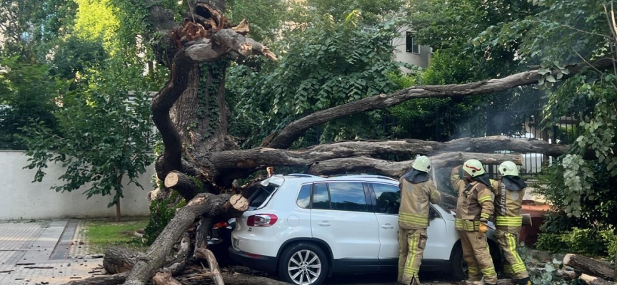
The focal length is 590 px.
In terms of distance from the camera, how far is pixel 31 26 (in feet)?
106

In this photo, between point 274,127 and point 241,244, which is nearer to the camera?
point 241,244

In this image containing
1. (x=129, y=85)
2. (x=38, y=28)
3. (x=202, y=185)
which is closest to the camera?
(x=202, y=185)

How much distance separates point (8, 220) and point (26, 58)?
17166mm

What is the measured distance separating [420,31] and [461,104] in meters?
4.24

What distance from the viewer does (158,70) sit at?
74.3ft

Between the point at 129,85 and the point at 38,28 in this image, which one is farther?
the point at 38,28

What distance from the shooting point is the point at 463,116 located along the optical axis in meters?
12.7

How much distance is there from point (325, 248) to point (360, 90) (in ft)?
16.2

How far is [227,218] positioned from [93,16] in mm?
19860

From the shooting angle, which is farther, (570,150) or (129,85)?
(129,85)

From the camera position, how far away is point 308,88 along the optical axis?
12.4 meters

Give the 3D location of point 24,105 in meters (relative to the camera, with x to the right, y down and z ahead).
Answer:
(-8.28, -1.07, 17.22)

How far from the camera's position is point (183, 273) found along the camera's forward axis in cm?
784

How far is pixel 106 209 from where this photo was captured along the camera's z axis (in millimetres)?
16953

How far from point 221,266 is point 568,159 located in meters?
4.99

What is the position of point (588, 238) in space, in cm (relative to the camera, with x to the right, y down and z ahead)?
(462, 158, 973)

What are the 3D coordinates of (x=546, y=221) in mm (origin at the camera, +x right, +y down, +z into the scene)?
(4337, 1437, 10750)

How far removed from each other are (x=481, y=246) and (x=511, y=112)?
5.30 m

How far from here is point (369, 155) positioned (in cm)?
1001

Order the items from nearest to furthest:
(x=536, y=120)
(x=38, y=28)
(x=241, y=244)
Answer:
1. (x=241, y=244)
2. (x=536, y=120)
3. (x=38, y=28)

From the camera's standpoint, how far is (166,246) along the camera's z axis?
737 centimetres

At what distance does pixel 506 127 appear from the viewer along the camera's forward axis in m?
12.4
